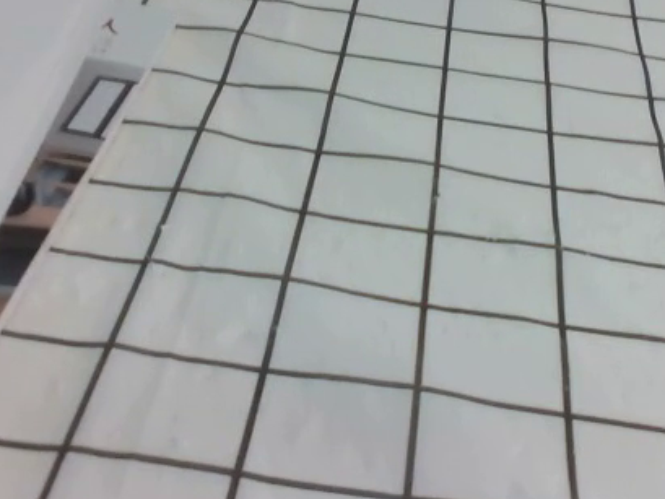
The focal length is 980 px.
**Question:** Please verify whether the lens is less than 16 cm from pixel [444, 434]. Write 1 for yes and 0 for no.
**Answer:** 0

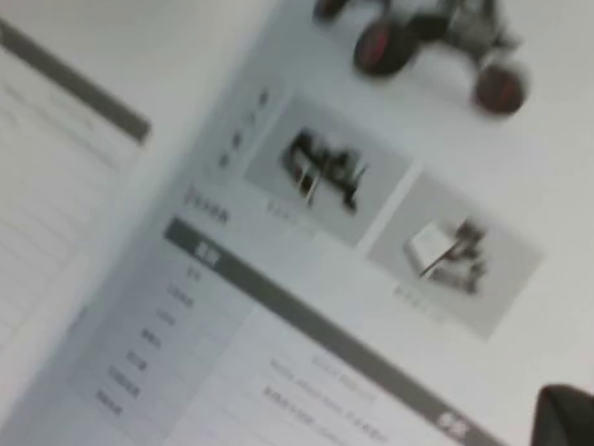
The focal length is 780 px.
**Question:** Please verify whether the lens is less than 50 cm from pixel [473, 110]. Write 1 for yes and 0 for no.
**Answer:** 1

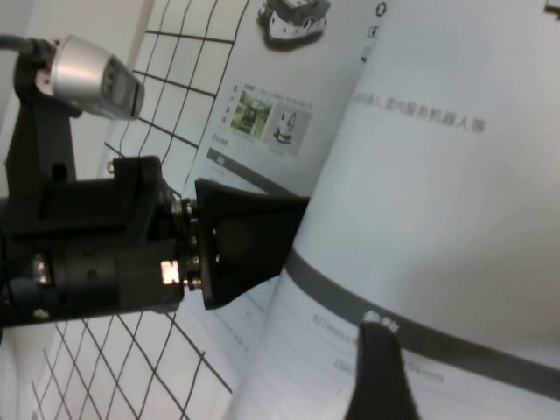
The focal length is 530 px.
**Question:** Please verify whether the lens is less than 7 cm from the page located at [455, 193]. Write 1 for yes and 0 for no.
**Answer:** 0

